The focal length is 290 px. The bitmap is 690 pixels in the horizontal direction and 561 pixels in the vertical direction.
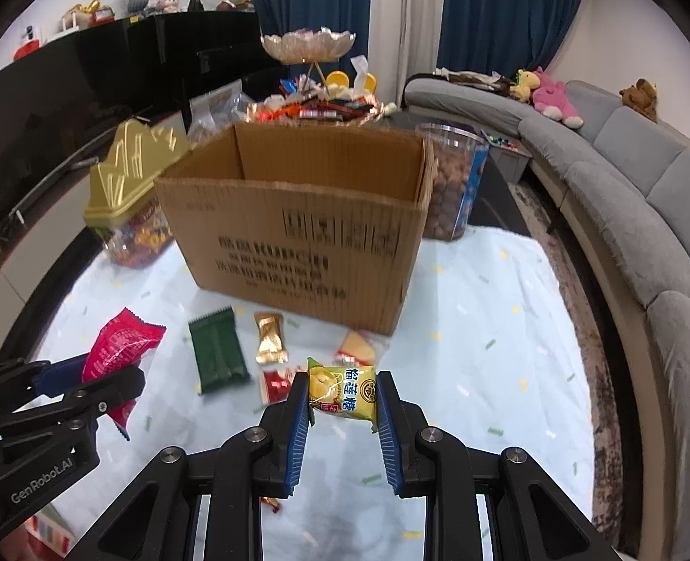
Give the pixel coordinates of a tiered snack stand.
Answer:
[313, 50]

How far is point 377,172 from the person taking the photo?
1.002 ft

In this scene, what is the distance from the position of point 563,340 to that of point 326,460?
30.0 centimetres

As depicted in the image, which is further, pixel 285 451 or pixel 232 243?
pixel 232 243

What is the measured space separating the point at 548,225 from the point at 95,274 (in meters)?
1.671

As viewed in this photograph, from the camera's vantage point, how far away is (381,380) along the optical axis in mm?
103

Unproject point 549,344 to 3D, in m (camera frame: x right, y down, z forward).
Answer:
(0.238, 0.069, 0.268)

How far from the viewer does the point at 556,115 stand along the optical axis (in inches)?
54.19

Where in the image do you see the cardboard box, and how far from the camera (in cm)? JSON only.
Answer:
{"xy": [301, 242], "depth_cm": 21.4}

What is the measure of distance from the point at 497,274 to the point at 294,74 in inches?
100.89

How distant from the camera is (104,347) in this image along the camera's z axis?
0.115 m

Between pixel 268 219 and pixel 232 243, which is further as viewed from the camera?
pixel 232 243

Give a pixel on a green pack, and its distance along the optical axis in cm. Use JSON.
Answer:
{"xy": [217, 350], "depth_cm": 25.4}

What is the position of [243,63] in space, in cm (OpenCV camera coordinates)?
(-70.6, -156.3, 154.2)

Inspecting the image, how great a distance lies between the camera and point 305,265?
0.760 feet

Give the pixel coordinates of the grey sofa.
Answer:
(642,205)

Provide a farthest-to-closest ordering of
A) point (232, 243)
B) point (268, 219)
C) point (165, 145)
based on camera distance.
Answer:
point (165, 145)
point (232, 243)
point (268, 219)

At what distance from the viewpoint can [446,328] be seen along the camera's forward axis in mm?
287

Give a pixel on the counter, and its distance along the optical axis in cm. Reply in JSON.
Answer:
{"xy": [479, 317], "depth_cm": 29.7}

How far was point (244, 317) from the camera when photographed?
29.3 centimetres

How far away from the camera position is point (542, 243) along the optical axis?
106.3cm
